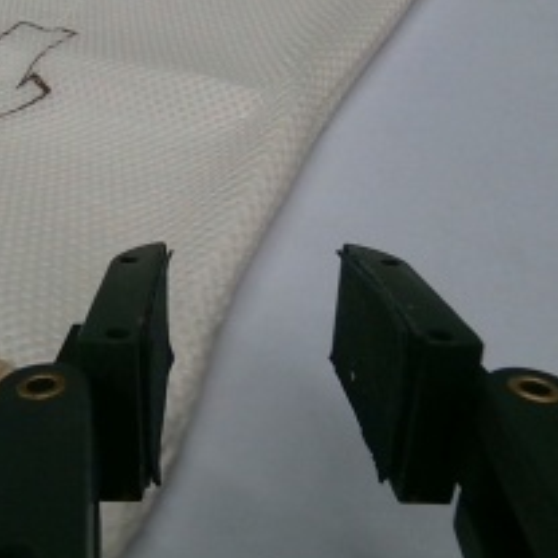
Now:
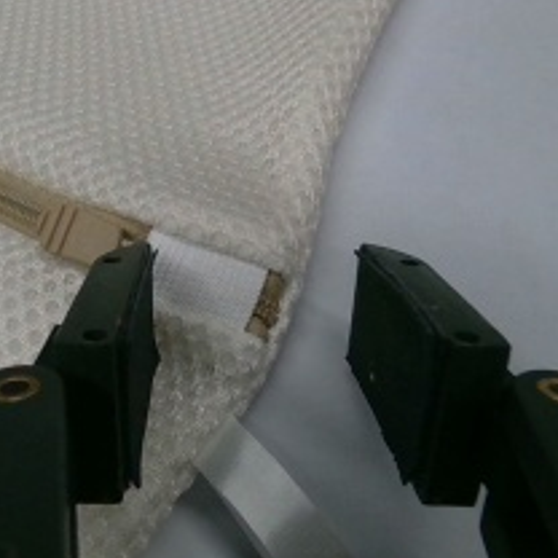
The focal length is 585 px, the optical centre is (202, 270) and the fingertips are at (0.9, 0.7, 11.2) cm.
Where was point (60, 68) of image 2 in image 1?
[5, 247]
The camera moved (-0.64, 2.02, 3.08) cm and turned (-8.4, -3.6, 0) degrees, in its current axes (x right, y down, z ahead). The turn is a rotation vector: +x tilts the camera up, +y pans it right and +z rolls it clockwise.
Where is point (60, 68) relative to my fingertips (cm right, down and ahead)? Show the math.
Same point in image 1: (5, 247)
Lens distortion: small
With the camera's turn undone = (5, 247) rotated by (8.4, 3.6, 0) degrees = (42, 161)
Disparity in y = 161 − 68 = 93 px
Pixels from centre = 161 − 270 = -109 px
Depth = (focal length × move down − pixels from centre × move ahead) / disparity = (585 × 2.02 − (-109) × 3.08) / 93 = (1181.7 − (-335.72)) / 93 = 1517.42 / 93 = 16.3 cm
Right of the camera = (x − centre x) × depth / focal length = (60 − 202) × 16.3 / 585 = -4.0 cm
Down from the camera = (y − centre y) × depth / focal length = (68 − 270) × 16.3 / 585 = -5.6 cm
Offset = (right, down, depth) − fingertips = (-4.0, -5.6, 16.3) − (0.9, 0.7, 11.2) = (-4.9, -6.3, 5.1) cm
Is that point where the fingertips would close? no
